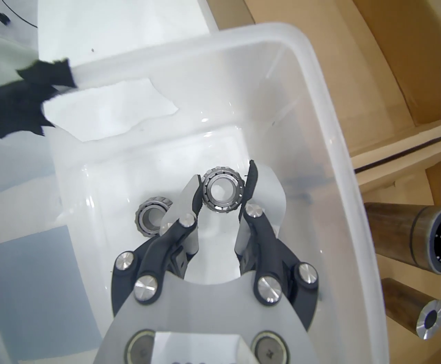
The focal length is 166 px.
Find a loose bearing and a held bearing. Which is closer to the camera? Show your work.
Loose bearing: pixel (152, 208), depth ≈ 15.1 cm
Held bearing: pixel (222, 206), depth ≈ 12.3 cm
Comparison: 12.3 < 15.1
Closer to the camera: held bearing
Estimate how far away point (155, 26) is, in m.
0.18
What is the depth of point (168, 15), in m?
0.18
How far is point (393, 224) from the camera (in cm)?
12.5
